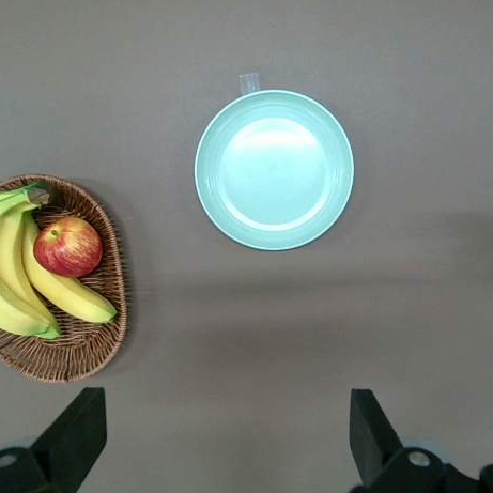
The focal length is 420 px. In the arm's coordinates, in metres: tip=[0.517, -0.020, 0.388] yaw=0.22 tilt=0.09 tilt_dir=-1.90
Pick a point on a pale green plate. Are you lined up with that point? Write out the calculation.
Pale green plate: at (274, 169)
Going straight down, the gripper lands at: (262, 240)
Error right in the image ≈ 0.017 m
Error up in the image ≈ 0.089 m
Image right, in the arm's axes = (cos(yaw), sin(yaw)) = (cos(0.22), sin(0.22)) = (0.976, 0.218)
Image up, in the arm's axes = (-sin(yaw), cos(yaw)) = (-0.218, 0.976)
Move = error right · image right + error up · image up = 0.017 · (0.976, 0.218) + 0.089 · (-0.218, 0.976) = (-0.003, 0.091) m
Goal = tip + move = (0.517, -0.020) + (-0.003, 0.091) = (0.514, 0.071) m
Length of the move = √((-0.003)² + 0.091²) = 0.091 m
Lined up (within 0.02 m)? 0.091 ≥ 0.02, so no
